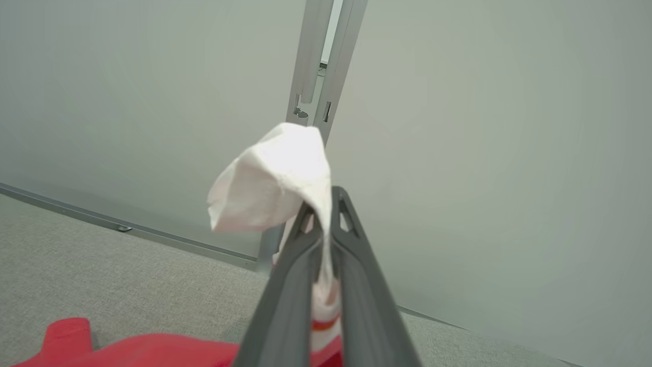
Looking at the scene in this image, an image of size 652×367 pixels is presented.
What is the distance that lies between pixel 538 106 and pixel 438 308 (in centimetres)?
48.2

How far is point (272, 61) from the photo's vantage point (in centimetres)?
44.2

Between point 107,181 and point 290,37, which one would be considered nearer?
point 290,37

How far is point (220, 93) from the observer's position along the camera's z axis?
0.477 m

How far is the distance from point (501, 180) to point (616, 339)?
56.6 centimetres

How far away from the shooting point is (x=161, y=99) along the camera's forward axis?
491 mm

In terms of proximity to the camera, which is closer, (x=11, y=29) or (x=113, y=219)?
(x=11, y=29)

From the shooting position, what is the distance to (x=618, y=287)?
0.607 metres

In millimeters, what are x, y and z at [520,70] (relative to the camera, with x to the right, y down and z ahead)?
(283, -164, 411)

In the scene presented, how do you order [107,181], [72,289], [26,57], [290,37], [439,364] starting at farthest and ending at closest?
[107,181], [26,57], [290,37], [439,364], [72,289]

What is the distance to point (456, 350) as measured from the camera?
13.14 inches

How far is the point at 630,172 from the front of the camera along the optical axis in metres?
0.472

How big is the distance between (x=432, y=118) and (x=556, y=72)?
179 mm

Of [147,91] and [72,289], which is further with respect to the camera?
[147,91]

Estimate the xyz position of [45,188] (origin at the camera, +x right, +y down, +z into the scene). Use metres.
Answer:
(-0.667, 0.014, 0.632)

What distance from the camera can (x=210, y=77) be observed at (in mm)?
462

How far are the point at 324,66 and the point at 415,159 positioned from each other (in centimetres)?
22.4

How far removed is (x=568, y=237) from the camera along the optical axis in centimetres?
55.9

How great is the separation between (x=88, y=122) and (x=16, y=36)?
0.600ft

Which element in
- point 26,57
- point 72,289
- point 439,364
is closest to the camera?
point 72,289

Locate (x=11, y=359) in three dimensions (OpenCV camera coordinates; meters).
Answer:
(-0.250, 0.141, 0.206)

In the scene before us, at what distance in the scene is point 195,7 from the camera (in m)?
0.405

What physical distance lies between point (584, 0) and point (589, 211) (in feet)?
1.190
